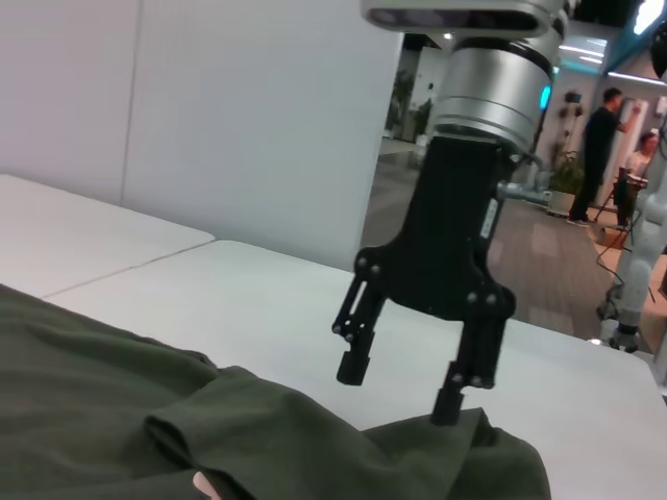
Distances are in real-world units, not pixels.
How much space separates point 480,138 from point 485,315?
9.1 centimetres

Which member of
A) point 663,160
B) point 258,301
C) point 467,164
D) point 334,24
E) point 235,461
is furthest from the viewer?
point 663,160

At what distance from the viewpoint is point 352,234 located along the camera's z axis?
89.7 cm

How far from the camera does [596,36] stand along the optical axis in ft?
17.14

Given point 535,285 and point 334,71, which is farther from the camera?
point 535,285

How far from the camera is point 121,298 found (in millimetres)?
630

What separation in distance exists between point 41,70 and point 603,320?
169.0 cm

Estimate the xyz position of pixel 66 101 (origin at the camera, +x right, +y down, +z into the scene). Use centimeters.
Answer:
(-40.2, -23.5, 98.9)

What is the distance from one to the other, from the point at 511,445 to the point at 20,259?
529 millimetres

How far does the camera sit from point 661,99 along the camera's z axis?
189.17 inches

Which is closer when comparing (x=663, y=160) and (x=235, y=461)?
(x=235, y=461)

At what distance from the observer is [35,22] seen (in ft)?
3.19

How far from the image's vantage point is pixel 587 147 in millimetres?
5019

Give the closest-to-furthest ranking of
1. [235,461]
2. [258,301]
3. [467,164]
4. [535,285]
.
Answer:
[467,164]
[235,461]
[258,301]
[535,285]

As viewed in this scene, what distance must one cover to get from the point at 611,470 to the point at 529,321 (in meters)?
2.29

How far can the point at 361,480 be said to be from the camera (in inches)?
15.65

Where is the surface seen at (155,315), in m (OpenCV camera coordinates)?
(-0.162, 0.059, 0.606)

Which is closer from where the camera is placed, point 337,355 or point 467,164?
point 467,164

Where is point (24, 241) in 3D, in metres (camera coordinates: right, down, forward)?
(-0.351, -0.015, 0.745)

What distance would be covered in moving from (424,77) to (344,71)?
15.274 feet

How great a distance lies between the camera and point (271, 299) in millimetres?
708

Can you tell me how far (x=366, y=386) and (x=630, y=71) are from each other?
5168mm

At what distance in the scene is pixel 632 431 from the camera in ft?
1.83
